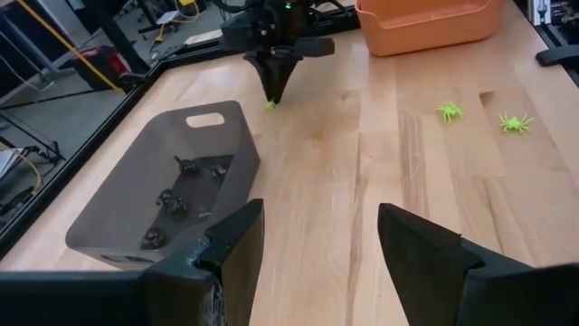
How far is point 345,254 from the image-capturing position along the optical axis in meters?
0.263

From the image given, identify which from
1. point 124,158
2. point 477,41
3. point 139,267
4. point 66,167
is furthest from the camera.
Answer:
point 66,167

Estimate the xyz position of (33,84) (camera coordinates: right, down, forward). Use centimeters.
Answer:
(-352.3, -111.5, 396.6)

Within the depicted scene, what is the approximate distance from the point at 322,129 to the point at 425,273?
1.092ft

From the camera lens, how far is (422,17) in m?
0.508

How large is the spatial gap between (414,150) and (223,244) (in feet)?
0.973

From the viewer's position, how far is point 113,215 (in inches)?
12.56

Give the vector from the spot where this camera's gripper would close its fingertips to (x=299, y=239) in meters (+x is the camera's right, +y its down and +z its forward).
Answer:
(-0.002, 0.053, 0.180)

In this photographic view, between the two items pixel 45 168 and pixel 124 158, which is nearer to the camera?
pixel 124 158

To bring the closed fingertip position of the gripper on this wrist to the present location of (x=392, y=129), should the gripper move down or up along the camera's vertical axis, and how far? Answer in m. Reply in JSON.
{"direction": "up", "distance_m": 0.064}

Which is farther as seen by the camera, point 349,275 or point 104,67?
point 104,67

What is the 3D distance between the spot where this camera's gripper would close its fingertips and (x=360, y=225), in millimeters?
183

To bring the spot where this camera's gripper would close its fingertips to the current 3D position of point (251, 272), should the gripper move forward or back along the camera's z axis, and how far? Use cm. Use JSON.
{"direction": "back", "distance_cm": 2.5}

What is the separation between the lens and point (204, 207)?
35.8 centimetres

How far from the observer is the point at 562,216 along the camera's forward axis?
23.2cm

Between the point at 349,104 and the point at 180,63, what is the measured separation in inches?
19.50

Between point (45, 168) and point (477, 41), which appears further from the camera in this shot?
point (45, 168)

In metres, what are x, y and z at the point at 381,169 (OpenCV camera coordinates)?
(0.097, 0.004, 0.319)

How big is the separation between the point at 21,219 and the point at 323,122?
485mm

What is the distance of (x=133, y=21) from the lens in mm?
4717

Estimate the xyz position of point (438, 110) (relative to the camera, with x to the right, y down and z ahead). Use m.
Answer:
(0.178, -0.069, 0.356)

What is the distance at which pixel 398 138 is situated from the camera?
34.3 centimetres

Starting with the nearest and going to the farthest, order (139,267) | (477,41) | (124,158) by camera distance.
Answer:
(139,267) → (124,158) → (477,41)

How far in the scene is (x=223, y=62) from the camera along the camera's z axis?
66.0cm

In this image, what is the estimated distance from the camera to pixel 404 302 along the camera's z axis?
0.278ft

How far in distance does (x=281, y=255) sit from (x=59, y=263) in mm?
305

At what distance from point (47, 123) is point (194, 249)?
427.7 cm
